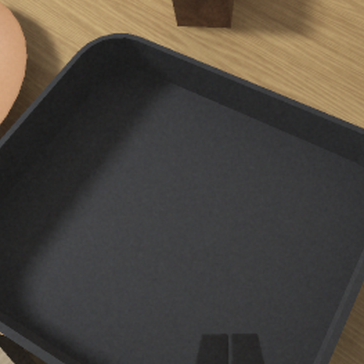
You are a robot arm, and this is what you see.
I'd like to know which is nearer the camera: the point at (151, 108) or the point at (105, 269).

The point at (105, 269).

Is the tray near (167, 228) farther from the camera than the point at (13, 64), or is it the other way around?

The point at (13, 64).

Tell me the distance from the viewpoint to the point at (238, 10). Answer in millimetres.

Approx. 472 millimeters.

Along the viewing direction, how far away is the point at (221, 250) in millimetres?

Approx. 360 millimeters.

Quick one: depth of the point at (136, 354) in millimetres?

Approx. 336 millimeters.

